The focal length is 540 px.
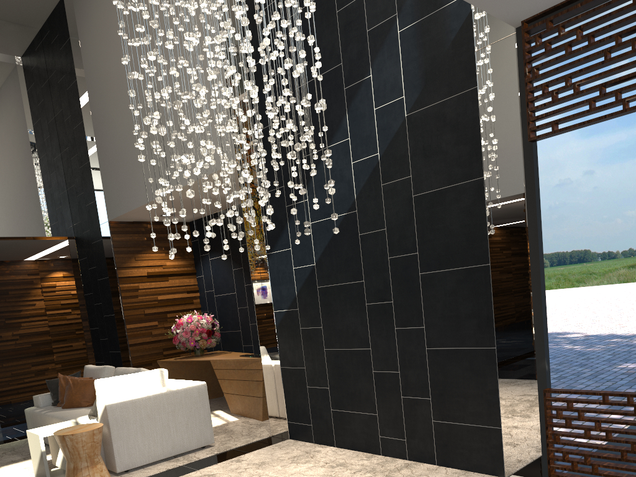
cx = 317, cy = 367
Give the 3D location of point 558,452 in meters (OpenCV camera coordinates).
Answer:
(1.48, 0.53, 3.30)

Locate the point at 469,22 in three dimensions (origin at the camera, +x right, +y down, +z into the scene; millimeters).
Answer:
(953, -2162, 3362)

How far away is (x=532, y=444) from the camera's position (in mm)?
3535

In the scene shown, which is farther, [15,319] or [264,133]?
[15,319]

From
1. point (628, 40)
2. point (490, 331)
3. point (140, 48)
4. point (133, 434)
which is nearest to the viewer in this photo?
point (628, 40)

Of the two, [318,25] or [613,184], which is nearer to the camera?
[613,184]

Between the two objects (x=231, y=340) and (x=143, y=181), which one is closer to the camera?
(x=143, y=181)

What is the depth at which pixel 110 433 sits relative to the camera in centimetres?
475

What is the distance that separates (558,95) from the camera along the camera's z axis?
301cm

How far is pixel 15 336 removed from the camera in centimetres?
1068

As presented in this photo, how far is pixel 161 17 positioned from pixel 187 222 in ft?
10.1

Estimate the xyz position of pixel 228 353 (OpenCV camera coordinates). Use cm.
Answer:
(-128, -19, 764)

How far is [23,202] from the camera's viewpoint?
8.13 metres

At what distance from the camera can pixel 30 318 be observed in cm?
1088

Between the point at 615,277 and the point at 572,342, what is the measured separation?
0.44 m

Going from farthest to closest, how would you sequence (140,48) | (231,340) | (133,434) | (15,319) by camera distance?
(15,319), (231,340), (140,48), (133,434)

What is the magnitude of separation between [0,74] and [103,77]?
6.98 ft

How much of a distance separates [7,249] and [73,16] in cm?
386

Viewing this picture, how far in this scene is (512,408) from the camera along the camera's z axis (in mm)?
3597

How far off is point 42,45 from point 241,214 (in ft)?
14.2

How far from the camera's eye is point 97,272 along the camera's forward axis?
8207mm

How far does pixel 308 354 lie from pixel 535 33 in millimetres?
2944

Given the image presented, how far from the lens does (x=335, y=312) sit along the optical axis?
183 inches
